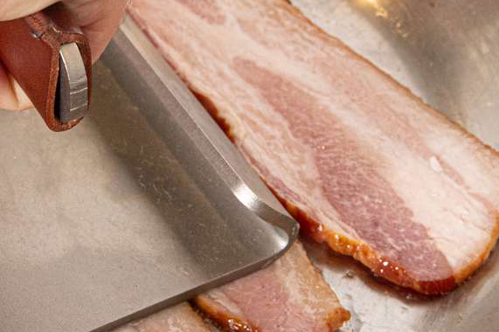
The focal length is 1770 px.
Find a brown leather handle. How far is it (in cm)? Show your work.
Pixel: (38, 58)
Endpoints: (16, 19), (74, 126)
Size in the image = sqrt((74 - 16)**2 + (126 - 19)**2) = 122 px
Real size ~ 3.2 cm
Depth = focal length * real size / size in the image = 1770 * 3.2 / 122 = 46.4 cm
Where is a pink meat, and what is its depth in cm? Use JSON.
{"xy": [323, 116], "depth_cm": 55.3}
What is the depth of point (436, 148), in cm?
54.0
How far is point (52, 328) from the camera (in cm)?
48.5
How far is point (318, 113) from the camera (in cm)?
55.4
